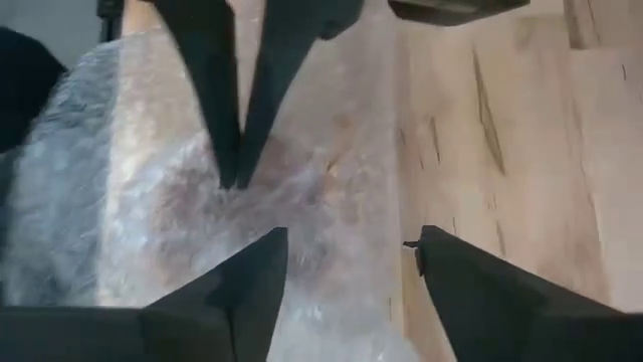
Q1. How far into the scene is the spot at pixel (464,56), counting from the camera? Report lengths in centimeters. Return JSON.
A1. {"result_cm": 25.2}

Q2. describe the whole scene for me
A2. A sheet of clear, crinkled plastic that looks like bubble wrap lies on a light wooden surface and extends past its left edge. Two dark gripper fingers come in from the bottom of the frame, and another pair of dark, pointed prongs reaches down from the top onto the plastic.

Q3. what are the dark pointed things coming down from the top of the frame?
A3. black gripper-like prongs

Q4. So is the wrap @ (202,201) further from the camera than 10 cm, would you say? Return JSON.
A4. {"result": true}

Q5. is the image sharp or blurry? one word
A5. Blurry

